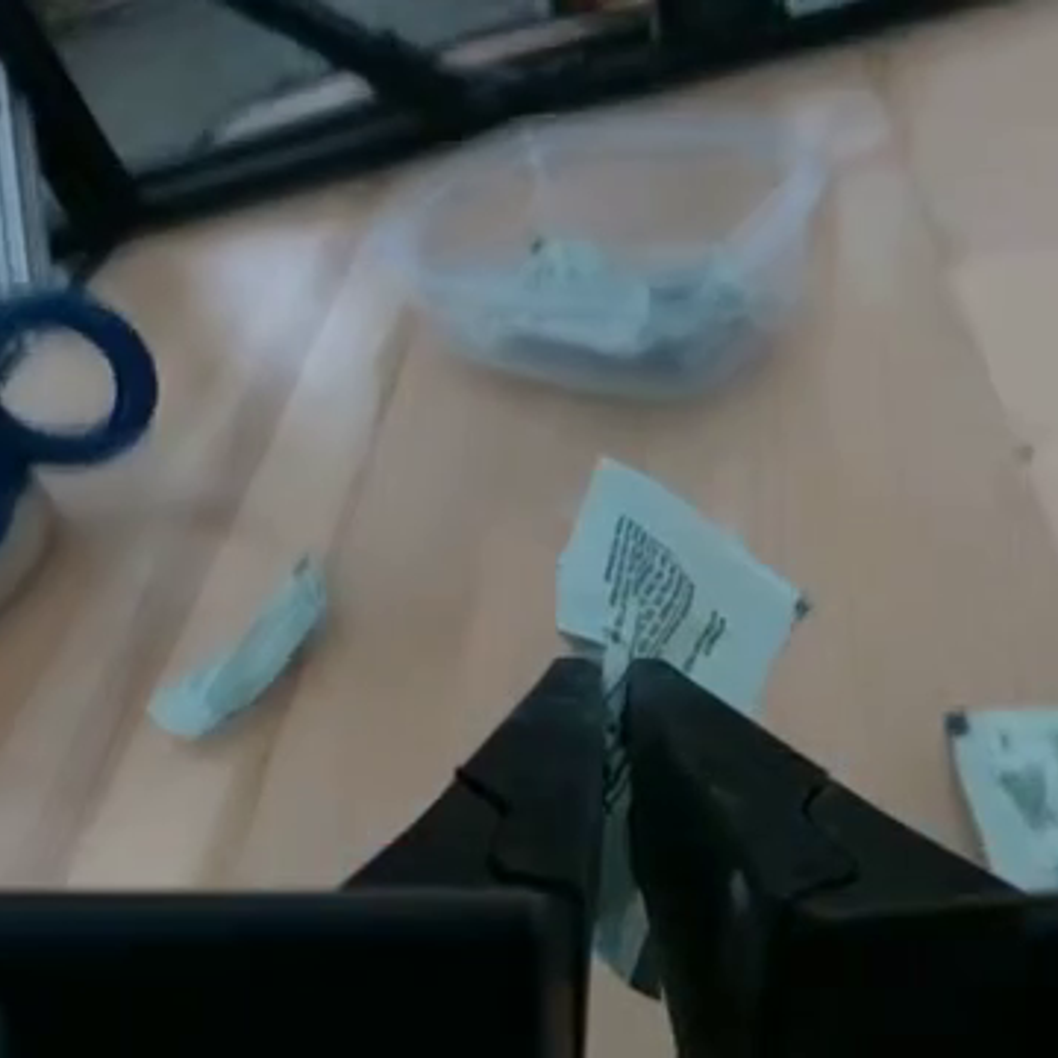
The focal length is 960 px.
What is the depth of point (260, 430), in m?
0.35
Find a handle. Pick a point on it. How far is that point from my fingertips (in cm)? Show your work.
Where the fingertips would meet: pixel (605, 697), depth ≈ 10.9 cm
Handle: pixel (54, 310), depth ≈ 31.2 cm
Ahead = object depth - fingertip depth = 31.2 - 10.9 = 20.3 cm
Right of the fingertips ≈ -16.2 cm
Down from the fingertips ≈ -9.3 cm
Total distance = sqrt(ahead^2 + right^2 + down^2) = sqrt(20.3^2 + (-16.2)^2 + (-9.3)^2) = 27.6 cm
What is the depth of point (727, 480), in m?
0.26
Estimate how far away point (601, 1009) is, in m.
0.17
